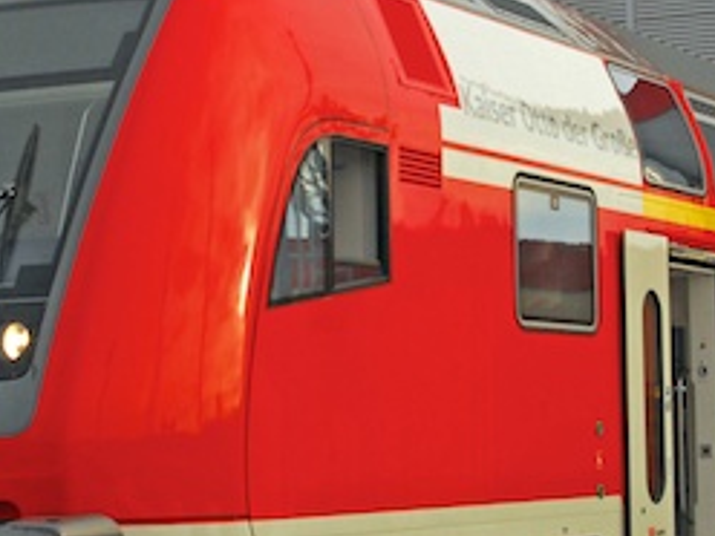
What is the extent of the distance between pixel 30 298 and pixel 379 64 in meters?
2.34

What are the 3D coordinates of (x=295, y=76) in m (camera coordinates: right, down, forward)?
(-0.28, -0.86, 9.48)

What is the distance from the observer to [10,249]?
896 centimetres

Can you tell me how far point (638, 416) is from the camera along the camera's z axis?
1242cm

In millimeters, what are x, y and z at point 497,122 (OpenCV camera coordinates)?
(750, -781, 11266)

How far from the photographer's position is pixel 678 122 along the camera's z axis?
13804 millimetres

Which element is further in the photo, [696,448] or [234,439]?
[696,448]

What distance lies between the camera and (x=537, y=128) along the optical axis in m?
11.8

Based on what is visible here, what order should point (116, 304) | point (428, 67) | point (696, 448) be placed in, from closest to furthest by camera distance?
1. point (116, 304)
2. point (428, 67)
3. point (696, 448)

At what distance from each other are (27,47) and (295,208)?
1415 millimetres

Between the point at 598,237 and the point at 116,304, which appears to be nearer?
the point at 116,304

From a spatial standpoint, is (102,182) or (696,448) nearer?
(102,182)

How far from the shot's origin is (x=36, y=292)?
8767 millimetres

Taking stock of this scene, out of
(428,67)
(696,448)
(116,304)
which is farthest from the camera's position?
(696,448)

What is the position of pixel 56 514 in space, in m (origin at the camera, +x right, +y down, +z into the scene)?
(-1.21, 0.99, 8.48)

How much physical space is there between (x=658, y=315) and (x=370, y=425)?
11.8 ft

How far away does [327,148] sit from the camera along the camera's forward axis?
9.63 meters

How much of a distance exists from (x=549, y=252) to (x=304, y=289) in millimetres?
2557

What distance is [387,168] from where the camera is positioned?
10.1 metres

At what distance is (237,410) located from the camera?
8.94 meters

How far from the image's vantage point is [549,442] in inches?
449

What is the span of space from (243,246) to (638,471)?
422cm

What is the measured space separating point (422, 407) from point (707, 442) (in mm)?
4262
